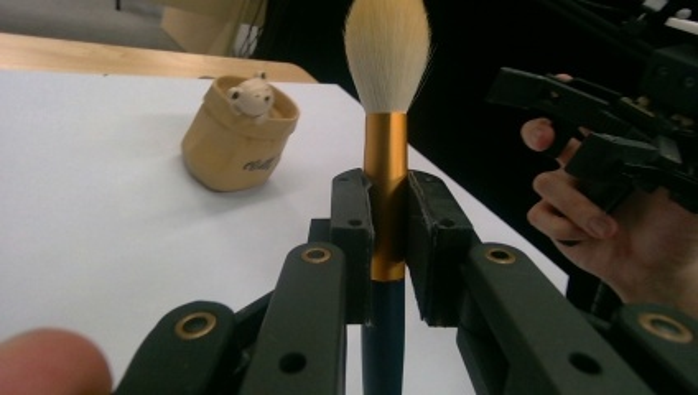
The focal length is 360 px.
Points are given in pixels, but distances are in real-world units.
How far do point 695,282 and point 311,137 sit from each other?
38.9 cm

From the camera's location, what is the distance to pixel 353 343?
25.8cm

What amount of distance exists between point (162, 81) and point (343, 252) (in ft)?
1.32

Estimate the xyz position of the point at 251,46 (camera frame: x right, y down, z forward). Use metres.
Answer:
(-0.517, -0.798, 1.882)

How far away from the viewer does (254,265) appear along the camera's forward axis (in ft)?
0.87

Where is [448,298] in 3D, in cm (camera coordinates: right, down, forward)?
(2.1, 2.2, 7.6)

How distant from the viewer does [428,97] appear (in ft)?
3.92

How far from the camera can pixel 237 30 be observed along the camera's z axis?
1830mm

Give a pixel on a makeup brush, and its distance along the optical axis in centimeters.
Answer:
(387, 50), 8.5 centimeters

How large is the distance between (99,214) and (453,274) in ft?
0.81

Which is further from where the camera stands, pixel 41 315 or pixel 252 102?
pixel 252 102

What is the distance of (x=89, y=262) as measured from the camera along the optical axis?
0.21 meters

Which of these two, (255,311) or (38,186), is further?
(38,186)

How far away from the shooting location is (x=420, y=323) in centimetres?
30.6

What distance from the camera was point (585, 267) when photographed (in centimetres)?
28.1

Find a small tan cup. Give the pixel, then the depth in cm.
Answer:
(239, 135), 27.5 cm

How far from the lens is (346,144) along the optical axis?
49.9 centimetres

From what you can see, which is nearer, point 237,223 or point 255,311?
point 255,311

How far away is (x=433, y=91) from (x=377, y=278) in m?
1.18
